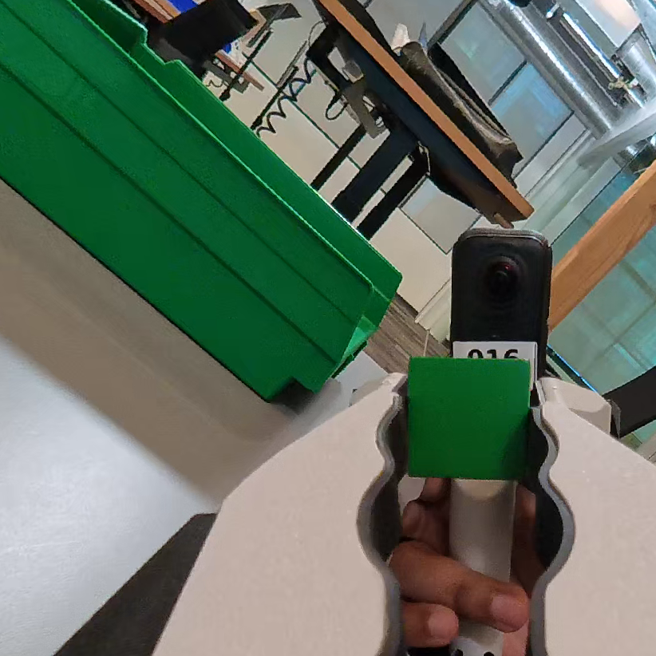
**Question:** Camera-to-pixel (x=17, y=402) range? Reply in plain English.
**Answer:** I'd say 26.6 centimetres.

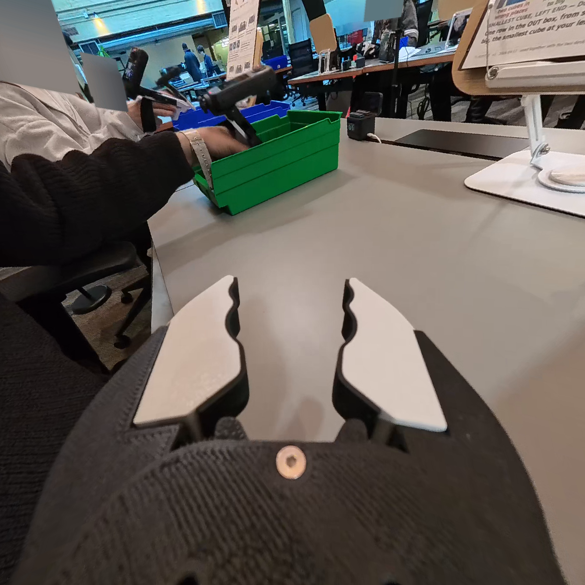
**Question:** Camera-to-pixel (x=427, y=292) range? Reply in plain English.
**Answer:** I'd say 26.0 centimetres.

